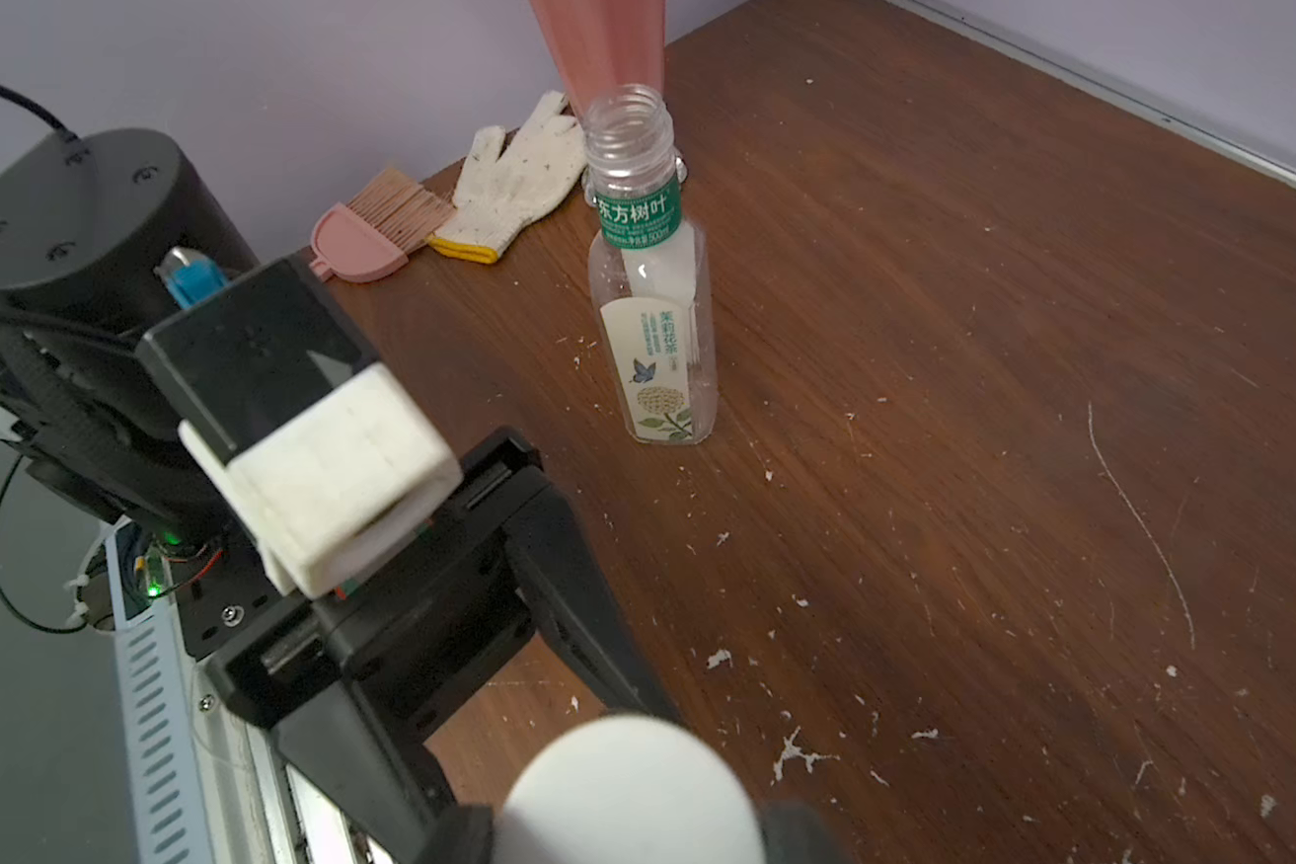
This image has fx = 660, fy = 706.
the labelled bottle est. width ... 6.0 centimetres.
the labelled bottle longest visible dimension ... 19.7 centimetres.
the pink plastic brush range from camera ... 61.1 centimetres.
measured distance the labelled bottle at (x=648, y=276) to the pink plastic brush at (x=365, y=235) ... 38.4 centimetres.
